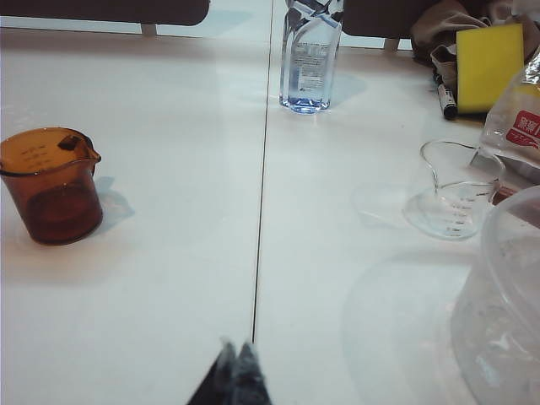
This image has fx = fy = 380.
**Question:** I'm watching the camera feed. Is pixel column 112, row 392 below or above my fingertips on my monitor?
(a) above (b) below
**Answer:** (b)

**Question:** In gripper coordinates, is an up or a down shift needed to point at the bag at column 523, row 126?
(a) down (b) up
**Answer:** (a)

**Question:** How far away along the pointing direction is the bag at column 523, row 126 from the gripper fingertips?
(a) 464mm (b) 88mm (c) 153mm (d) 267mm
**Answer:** (d)

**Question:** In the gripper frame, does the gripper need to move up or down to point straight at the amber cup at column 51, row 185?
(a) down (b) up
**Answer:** (a)

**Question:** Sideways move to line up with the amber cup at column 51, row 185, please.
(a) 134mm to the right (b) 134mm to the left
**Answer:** (b)

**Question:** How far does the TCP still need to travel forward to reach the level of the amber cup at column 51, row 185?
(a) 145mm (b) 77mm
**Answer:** (a)

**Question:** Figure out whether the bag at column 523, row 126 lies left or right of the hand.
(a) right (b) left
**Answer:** (a)

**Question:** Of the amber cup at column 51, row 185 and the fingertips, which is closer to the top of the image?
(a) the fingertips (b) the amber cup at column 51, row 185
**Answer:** (b)

